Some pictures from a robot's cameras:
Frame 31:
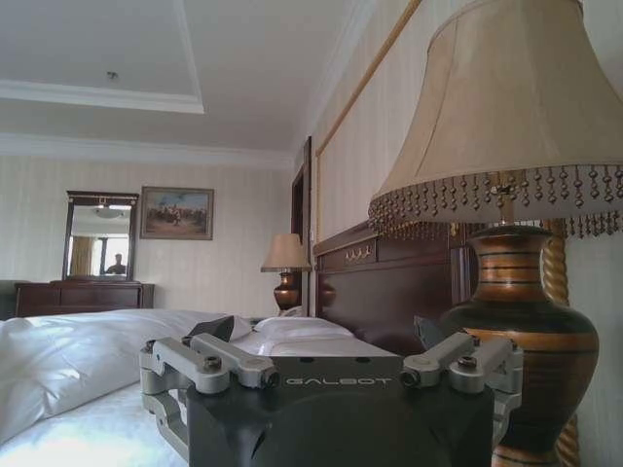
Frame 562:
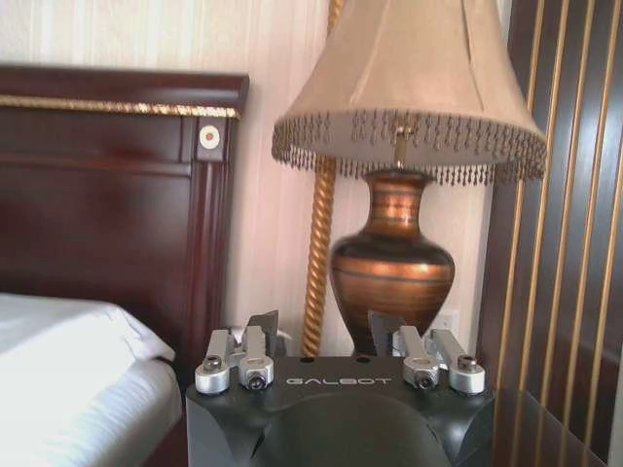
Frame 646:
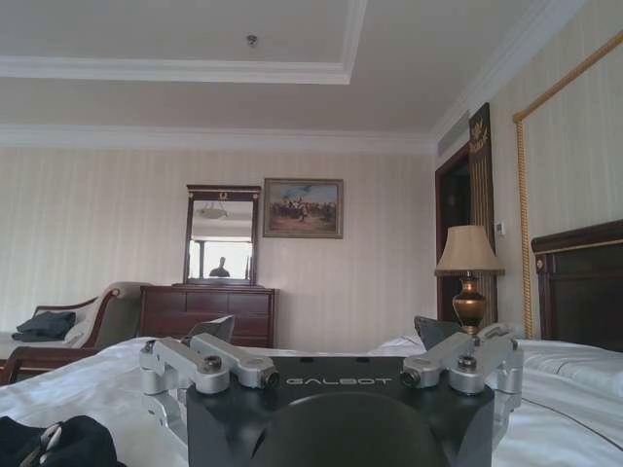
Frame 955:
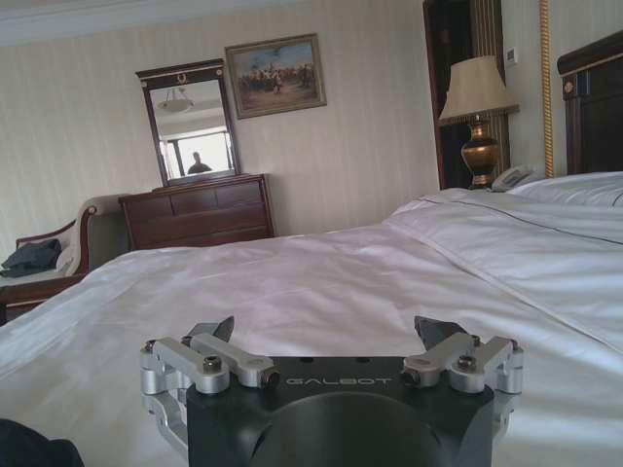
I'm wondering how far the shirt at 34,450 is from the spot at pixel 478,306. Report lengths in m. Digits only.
0.59

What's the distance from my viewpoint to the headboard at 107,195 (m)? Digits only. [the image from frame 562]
0.91

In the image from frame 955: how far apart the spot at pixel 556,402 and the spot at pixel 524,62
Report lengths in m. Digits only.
2.23

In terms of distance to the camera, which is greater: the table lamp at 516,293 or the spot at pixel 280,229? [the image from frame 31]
spot at pixel 280,229

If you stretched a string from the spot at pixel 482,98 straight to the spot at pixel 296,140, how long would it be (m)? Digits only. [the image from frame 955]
1.73

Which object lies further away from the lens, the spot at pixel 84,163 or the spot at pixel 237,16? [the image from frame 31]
spot at pixel 84,163

